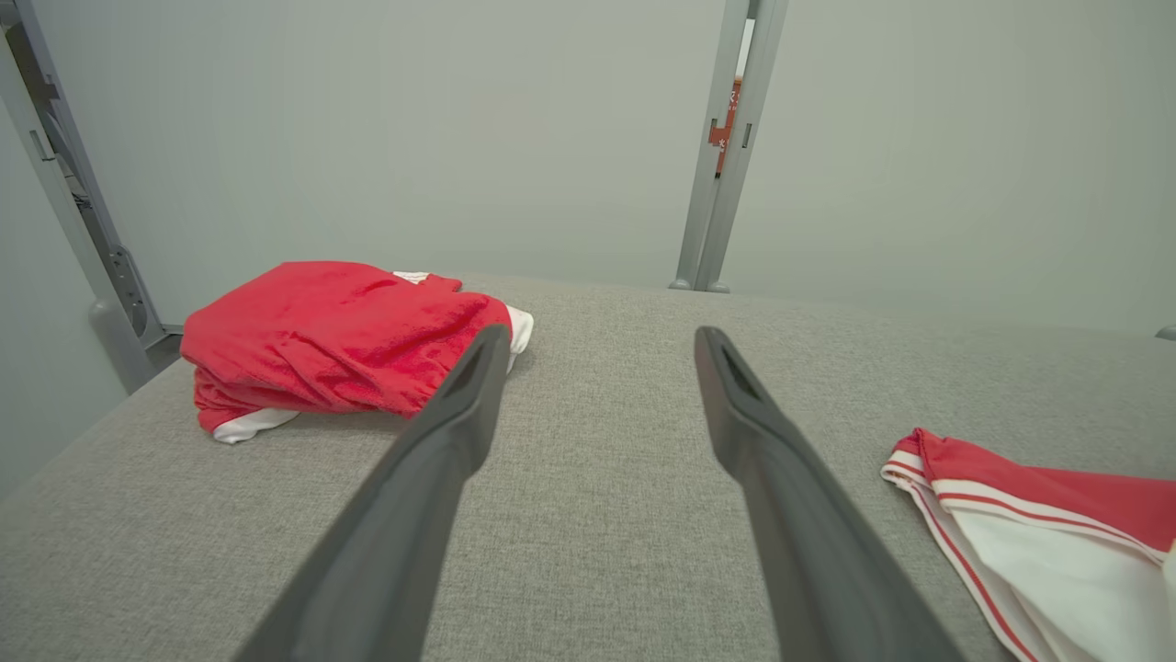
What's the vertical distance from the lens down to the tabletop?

roughly 20.3 cm

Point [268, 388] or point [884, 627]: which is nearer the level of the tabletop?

point [268, 388]

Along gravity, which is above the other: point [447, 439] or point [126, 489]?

point [447, 439]

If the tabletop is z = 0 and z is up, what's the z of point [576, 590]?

roughly 0.0 cm

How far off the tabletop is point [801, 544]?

roughly 14.5 cm

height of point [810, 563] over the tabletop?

roughly 14.5 cm

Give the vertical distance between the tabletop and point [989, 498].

roughly 1.7 cm

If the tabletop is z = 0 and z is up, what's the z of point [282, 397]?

roughly 2.5 cm

